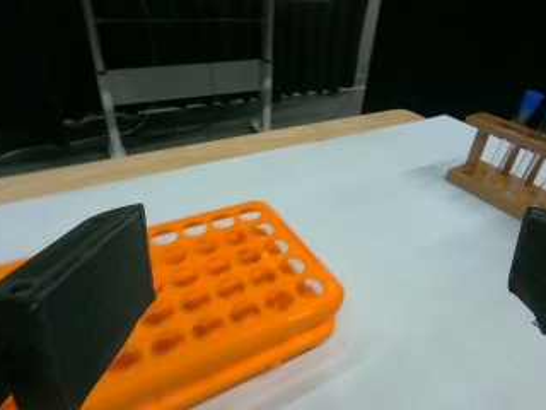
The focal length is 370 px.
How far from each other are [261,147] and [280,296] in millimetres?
349

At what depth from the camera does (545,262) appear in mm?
73

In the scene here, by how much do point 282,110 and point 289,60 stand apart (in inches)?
12.60

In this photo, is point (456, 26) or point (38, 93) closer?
point (456, 26)

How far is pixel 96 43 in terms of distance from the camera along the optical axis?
1434 mm

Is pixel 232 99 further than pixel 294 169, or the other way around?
pixel 232 99

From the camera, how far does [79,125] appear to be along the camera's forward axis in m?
1.983

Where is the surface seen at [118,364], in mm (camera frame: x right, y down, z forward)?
(-79, 82, 194)

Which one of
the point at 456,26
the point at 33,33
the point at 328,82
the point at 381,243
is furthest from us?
the point at 328,82

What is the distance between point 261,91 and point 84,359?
6.169 feet

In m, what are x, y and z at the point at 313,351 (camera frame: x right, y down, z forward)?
(0.028, 0.100, 0.253)

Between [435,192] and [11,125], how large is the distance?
1759 millimetres

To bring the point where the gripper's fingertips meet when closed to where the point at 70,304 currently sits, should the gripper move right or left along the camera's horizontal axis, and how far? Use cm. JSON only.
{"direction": "left", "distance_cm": 5.0}

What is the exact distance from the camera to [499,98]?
42.69 inches

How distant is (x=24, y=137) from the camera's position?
160.6cm

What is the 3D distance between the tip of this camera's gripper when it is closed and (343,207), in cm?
29.4

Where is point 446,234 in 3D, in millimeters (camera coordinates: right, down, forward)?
(177, 30, 366)

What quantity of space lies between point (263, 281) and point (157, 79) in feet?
5.273

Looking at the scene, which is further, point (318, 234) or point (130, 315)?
point (318, 234)

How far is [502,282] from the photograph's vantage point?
1.027 feet

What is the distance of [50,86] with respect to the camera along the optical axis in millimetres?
1410

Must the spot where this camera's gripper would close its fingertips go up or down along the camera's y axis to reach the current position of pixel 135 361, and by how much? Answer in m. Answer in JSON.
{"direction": "down", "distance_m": 0.075}

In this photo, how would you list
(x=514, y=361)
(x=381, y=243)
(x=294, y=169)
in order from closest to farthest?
(x=514, y=361), (x=381, y=243), (x=294, y=169)

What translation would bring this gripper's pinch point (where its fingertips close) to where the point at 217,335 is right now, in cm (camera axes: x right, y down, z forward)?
(-4.8, 6.6, 9.6)

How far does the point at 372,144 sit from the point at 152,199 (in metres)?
0.317

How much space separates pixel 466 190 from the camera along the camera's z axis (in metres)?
0.436

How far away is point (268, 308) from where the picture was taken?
8.72 inches
